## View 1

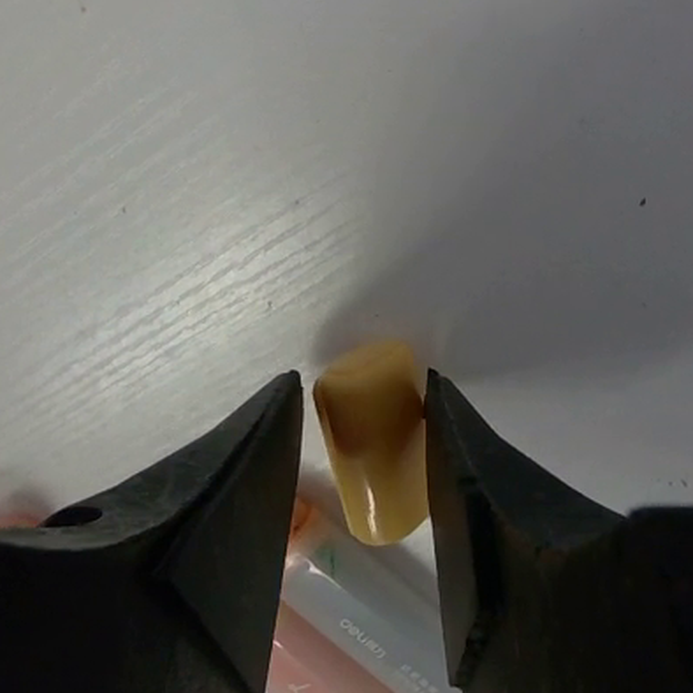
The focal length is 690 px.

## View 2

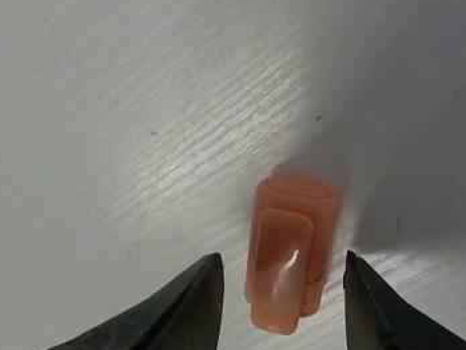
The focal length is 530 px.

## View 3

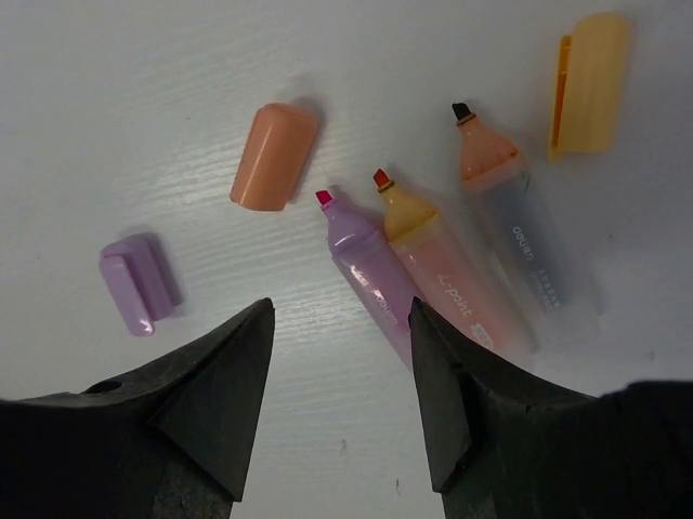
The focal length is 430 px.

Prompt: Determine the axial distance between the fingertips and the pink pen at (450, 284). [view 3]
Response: 1.7 cm.

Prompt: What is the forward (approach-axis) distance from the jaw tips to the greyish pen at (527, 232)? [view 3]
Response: 2.3 cm.

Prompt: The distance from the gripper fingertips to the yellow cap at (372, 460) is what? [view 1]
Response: 1.5 cm.

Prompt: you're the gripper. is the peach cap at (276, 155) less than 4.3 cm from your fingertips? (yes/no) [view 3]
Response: No.

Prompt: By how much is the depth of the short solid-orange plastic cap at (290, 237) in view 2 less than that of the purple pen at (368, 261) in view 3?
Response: 2.4 cm.

